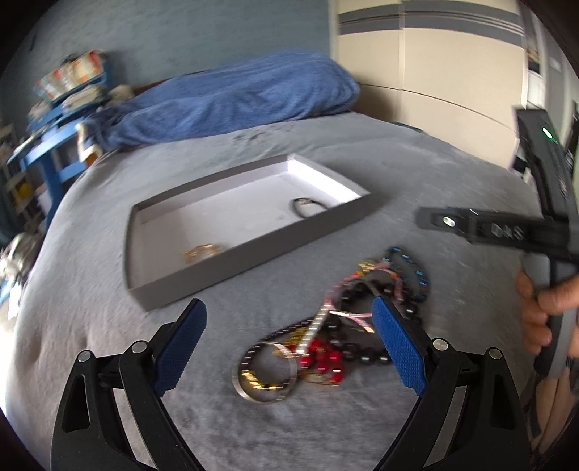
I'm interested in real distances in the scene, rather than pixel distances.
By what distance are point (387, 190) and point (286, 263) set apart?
23.4cm

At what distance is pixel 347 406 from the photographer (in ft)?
0.382

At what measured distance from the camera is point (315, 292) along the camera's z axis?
0.199 metres

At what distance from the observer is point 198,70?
121.9 cm

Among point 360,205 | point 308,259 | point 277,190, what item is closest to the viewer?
point 308,259

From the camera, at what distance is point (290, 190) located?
34.6 centimetres

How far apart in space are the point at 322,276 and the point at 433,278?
0.121 metres

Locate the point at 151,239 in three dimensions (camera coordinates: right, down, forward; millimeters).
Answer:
(-193, 0, 268)

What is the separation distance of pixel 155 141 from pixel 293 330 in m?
0.962

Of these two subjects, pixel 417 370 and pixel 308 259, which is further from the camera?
pixel 308 259

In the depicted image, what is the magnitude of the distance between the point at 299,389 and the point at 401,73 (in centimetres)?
173.9

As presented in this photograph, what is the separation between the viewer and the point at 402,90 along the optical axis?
1.144 meters

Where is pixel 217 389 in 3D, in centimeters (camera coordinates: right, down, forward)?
(-5.3, 10.9, 13.0)

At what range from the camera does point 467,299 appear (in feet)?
0.549

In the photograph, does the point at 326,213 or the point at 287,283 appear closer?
the point at 287,283

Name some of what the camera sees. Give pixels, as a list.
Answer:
- bracelets (325, 348)

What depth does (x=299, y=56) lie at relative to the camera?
937 mm

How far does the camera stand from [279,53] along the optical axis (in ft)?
3.259
